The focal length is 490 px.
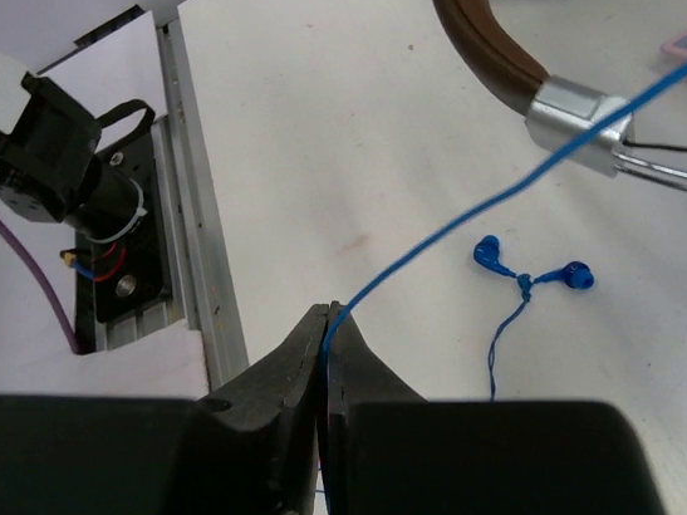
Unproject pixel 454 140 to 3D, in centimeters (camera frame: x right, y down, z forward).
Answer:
(8.4, -8.9, 37.1)

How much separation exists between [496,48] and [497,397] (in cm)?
20.5

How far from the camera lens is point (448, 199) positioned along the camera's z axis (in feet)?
1.153

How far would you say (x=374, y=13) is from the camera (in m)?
0.461

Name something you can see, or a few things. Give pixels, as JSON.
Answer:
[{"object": "blue cable", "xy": [454, 224]}]

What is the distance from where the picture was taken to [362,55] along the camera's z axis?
44.3cm

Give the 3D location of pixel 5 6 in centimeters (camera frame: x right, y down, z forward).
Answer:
(-38.7, -28.7, 56.5)

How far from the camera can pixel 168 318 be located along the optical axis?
0.397 meters

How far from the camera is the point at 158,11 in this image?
2.006 ft

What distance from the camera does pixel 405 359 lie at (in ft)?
1.030

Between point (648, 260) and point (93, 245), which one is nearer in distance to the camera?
point (648, 260)

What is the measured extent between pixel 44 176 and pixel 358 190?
0.221 m

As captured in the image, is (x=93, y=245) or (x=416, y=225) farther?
(x=93, y=245)

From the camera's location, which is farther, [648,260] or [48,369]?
[48,369]

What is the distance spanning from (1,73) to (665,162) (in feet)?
1.387

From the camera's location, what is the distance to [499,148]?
35.4 cm

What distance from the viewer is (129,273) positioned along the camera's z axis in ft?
1.379

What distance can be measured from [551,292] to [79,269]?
1.215 ft
